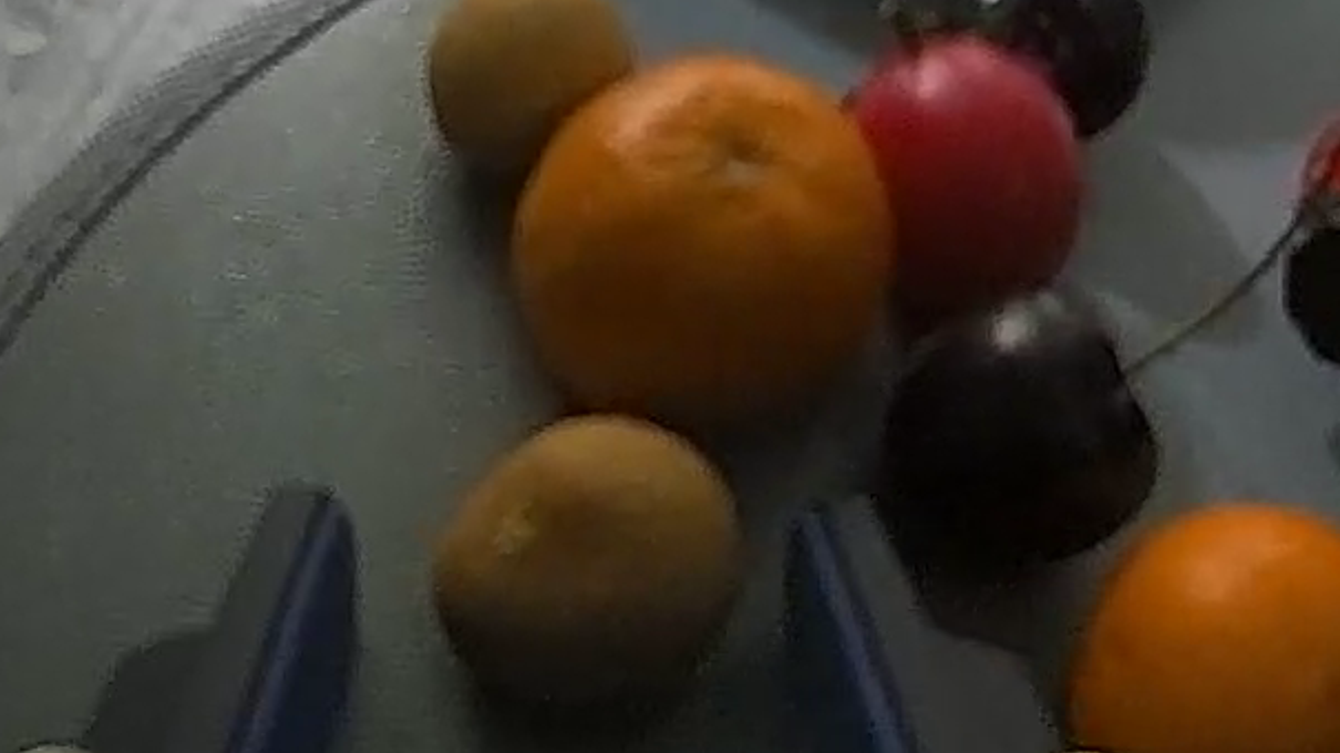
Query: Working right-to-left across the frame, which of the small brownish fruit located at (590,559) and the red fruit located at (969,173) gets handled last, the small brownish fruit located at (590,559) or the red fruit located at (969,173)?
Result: the small brownish fruit
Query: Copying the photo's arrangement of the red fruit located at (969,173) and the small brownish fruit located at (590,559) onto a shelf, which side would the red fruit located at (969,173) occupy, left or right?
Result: right
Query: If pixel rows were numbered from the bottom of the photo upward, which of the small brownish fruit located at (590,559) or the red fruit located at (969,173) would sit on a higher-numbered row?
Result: the red fruit
